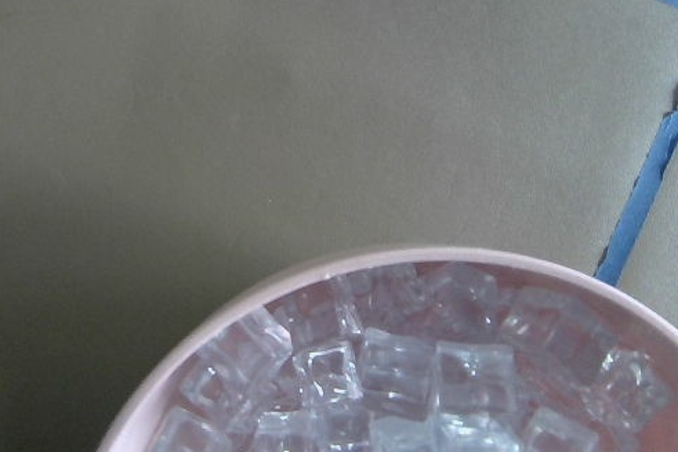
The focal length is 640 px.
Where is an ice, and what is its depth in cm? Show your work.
Position in the image: (394, 364)
Opposite edges: (386, 411), (404, 336)
Size in pixels = sqrt((404 - 386)^2 + (411 - 336)^2) = 77 px
True size: about 2.6 cm
Distance = focal length * true size / size in pixels = 640 * 2.6 / 77 = 21.6 cm
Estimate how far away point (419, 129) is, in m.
0.265
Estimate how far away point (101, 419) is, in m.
0.272
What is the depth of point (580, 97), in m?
0.264
